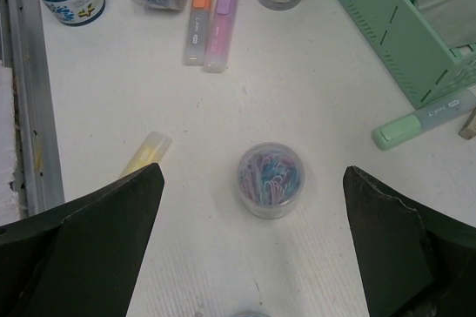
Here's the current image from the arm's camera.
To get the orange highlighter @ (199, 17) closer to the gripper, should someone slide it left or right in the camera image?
Right

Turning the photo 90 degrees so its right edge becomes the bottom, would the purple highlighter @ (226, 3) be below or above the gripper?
Above

